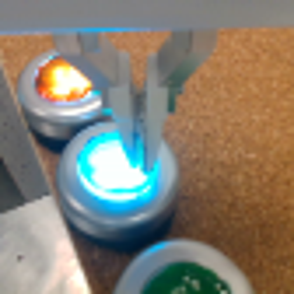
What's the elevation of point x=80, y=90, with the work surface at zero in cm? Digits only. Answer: 4.0
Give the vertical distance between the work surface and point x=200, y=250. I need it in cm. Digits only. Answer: 3.4
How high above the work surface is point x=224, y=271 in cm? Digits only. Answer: 3.4
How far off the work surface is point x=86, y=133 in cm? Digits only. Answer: 3.7
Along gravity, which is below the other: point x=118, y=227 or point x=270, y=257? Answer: point x=270, y=257
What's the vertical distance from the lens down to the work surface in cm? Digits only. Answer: 20.6
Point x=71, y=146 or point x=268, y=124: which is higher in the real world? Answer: point x=71, y=146
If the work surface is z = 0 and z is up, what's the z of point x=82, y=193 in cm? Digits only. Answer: 3.8
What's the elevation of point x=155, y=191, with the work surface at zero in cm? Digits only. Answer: 3.6
